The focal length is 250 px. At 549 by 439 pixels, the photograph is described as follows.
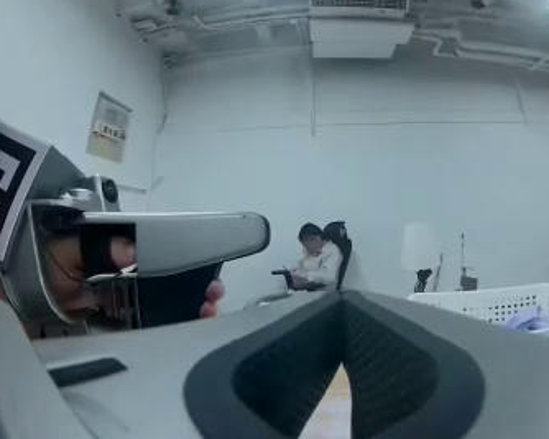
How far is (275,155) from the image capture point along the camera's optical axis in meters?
2.171

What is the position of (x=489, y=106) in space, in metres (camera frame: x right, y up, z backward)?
(2.082, 1.060, -1.661)

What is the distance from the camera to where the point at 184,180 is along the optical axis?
93.40 inches

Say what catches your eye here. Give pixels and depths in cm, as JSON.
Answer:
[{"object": "basket", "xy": [510, 308], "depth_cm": 40.9}]

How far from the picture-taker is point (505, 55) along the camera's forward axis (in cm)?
128.0

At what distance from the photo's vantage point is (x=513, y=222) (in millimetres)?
1635

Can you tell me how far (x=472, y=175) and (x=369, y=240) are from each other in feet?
3.772

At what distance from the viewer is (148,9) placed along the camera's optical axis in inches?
64.50

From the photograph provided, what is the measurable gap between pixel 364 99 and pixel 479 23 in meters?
1.486

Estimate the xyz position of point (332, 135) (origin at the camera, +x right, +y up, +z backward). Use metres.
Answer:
(0.494, 0.732, -2.052)

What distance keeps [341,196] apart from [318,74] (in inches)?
47.44

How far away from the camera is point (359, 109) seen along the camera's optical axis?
199.6 cm

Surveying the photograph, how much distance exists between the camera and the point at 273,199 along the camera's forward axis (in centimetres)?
217.0

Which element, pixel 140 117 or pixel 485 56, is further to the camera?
pixel 140 117

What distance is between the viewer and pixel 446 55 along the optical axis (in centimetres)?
151.3

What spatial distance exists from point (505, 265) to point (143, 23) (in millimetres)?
3961
